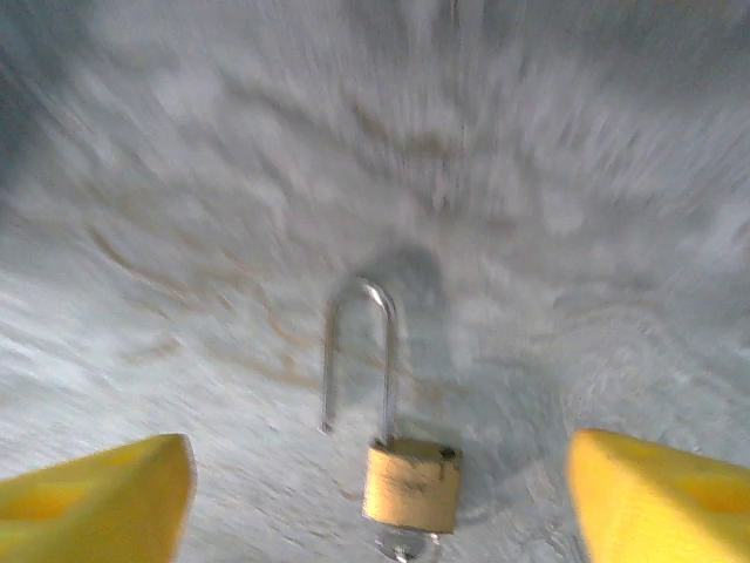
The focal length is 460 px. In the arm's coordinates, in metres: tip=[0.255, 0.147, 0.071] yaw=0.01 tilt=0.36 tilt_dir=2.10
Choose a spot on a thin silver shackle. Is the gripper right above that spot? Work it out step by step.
Thin silver shackle: at (389, 375)
Going straight down, the gripper lands at: (413, 364)
Error right in the image ≈ -0.009 m
Error up in the image ≈ -0.004 m
Image right, in the arm's axes = (cos(yaw), sin(yaw)) = (cos(0.01), sin(0.01)) = (1.000, 0.010)
Image up, in the arm's axes = (-sin(yaw), cos(yaw)) = (-0.010, 1.000)
Move = error right × image right + error up × image up = -0.009 × (1.000, 0.010) + (-0.004) × (-0.010, 1.000) = (-0.009, -0.004) m
New position = tip + move = (0.255, 0.147) + (-0.009, -0.004) = (0.246, 0.143) m
Length of the move = √((-0.009)² + (-0.004)²) = 0.010 m
Lined up (within 0.02 m)? 0.010 < 0.02, so yes
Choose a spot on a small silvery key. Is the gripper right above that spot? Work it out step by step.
Small silvery key: at (406, 547)
Going straight down, the gripper lands at: (413, 364)
Error right in the image ≈ -0.005 m
Error up in the image ≈ -0.069 m
Image right, in the arm's axes = (cos(yaw), sin(yaw)) = (cos(0.01), sin(0.01)) = (1.000, 0.010)
Image up, in the arm's axes = (-sin(yaw), cos(yaw)) = (-0.010, 1.000)
Move = error right × image right + error up × image up = -0.005 × (1.000, 0.010) + (-0.069) × (-0.010, 1.000) = (-0.004, -0.069) m
New position = tip + move = (0.255, 0.147) + (-0.004, -0.069) = (0.251, 0.078) m
Length of the move = √((-0.004)² + (-0.069)²) = 0.069 m
Lined up (within 0.02 m)? 0.069 ≥ 0.02, so no
